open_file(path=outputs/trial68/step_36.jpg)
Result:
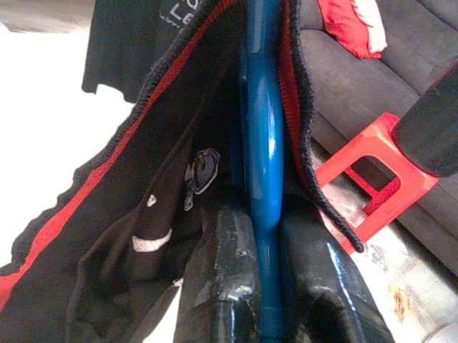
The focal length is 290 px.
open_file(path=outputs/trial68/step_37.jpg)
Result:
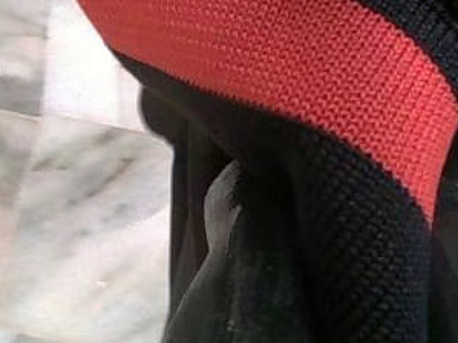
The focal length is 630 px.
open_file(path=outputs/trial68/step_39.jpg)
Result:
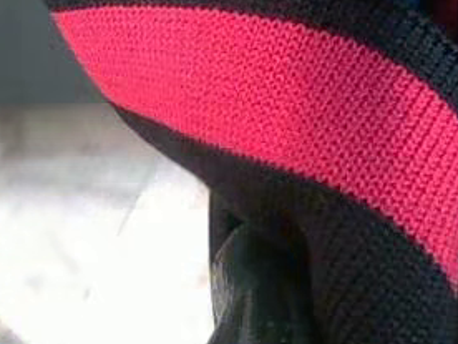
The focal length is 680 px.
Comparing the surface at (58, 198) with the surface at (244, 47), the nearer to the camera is the surface at (244, 47).
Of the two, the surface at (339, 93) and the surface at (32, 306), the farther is the surface at (32, 306).
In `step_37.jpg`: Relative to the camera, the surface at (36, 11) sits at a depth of 103.7 centimetres.
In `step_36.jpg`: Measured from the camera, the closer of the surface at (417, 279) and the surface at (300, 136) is the surface at (300, 136).
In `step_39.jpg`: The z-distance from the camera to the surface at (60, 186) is 108.1 centimetres.
